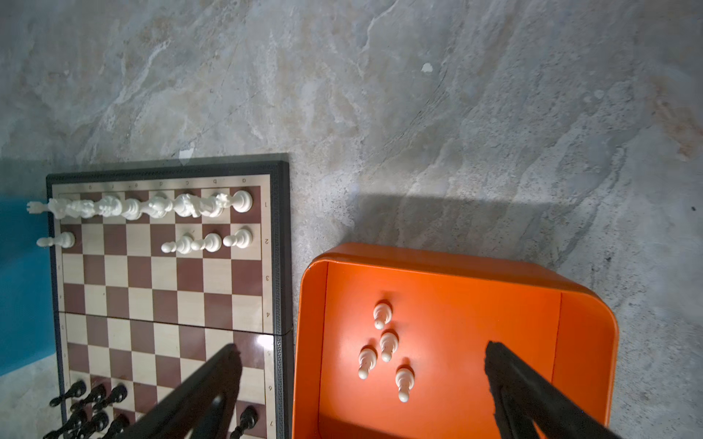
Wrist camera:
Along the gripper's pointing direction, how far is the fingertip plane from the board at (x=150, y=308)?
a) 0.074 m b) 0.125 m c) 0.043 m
b)
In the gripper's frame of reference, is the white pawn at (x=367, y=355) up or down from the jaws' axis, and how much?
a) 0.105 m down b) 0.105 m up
a)
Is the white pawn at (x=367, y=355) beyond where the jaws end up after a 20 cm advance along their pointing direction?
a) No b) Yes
a)
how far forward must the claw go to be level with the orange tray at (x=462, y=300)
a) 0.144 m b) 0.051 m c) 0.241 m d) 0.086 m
d)
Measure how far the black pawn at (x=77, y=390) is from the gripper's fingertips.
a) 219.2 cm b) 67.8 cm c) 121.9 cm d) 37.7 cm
d)
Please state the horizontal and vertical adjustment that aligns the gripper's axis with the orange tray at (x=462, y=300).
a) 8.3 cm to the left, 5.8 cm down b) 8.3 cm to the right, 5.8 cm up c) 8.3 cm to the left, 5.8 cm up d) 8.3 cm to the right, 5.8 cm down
d)
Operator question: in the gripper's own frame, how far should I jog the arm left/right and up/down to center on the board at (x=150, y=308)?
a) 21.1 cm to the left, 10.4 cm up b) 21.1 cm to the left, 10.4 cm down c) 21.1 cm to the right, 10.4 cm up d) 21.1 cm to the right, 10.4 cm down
b)
